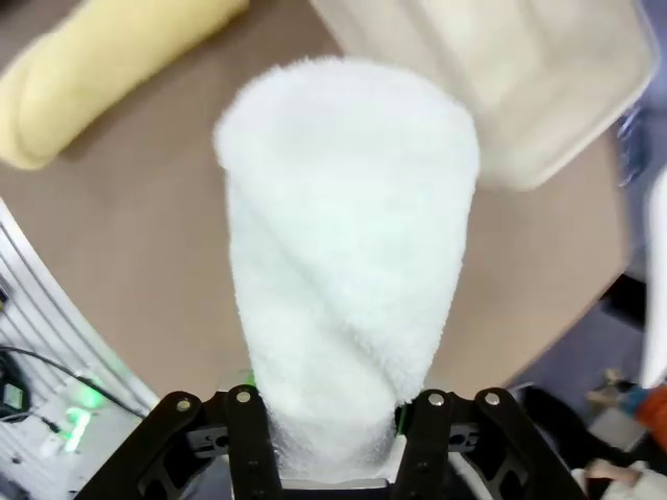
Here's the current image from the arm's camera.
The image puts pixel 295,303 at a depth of 94 millimeters.
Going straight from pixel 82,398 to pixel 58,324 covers 116 millimeters.
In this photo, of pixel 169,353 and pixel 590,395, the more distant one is pixel 590,395.
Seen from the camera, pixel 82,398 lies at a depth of 437 millimeters.
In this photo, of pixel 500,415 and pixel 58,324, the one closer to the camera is pixel 500,415.
